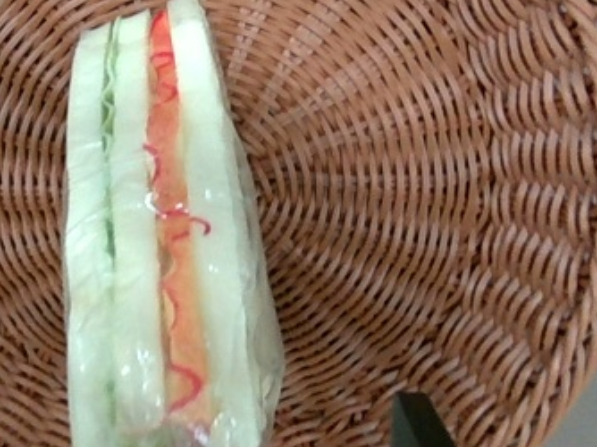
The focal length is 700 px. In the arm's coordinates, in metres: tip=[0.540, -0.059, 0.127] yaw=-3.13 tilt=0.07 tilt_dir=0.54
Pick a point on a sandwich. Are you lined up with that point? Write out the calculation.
Sandwich: pixel (159, 279)
Going straight down, the gripper lands at: (197, 386)
Offset right in the image: about -0.012 m
Offset up in the image: about 0.021 m
Image right, in the arm's axes = (cos(yaw), sin(yaw)) = (cos(-3.13), sin(-3.13)) = (-1.000, -0.012)
Image up, in the arm's axes = (-sin(yaw), cos(yaw)) = (0.012, -1.000)
Move = offset right * image right + offset up * image up = -0.012 * (-1.000, -0.012) + 0.021 * (0.012, -1.000) = (0.012, -0.021) m
Target = tip + move = (0.540, -0.059) + (0.012, -0.021) = (0.552, -0.080) m
Distance to move = sqrt(0.012^2 + (-0.021)^2) = 0.024 m
Lined up (within 0.02 m)? 0.024 >= 0.02, so no
